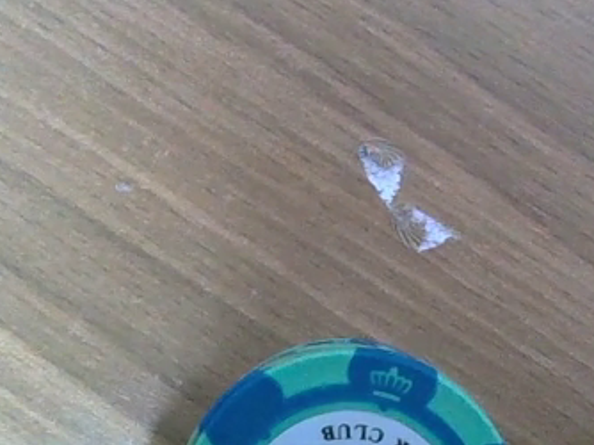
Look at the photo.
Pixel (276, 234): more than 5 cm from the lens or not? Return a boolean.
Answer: true
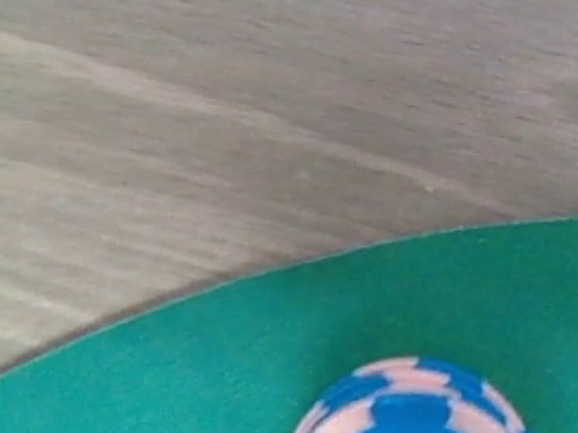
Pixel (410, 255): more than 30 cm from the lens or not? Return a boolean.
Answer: false
